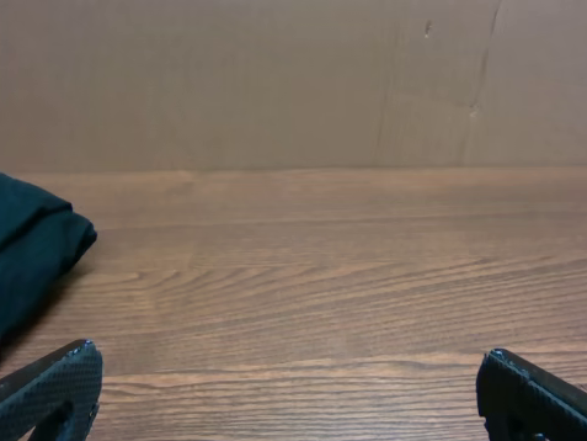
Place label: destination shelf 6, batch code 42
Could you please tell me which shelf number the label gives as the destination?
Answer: The label gives shelf 6 as the destination.
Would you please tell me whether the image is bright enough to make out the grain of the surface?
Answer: Yes, the lighting is bright enough for the grain to be seen clearly.
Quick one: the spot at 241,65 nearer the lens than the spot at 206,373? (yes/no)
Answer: no
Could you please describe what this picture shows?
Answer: A wood-grain surface meets a plain brownish upright panel, with part of a dark teal cloth-like item at the left edge and two dark textured gripper fingertips in the lower corners.
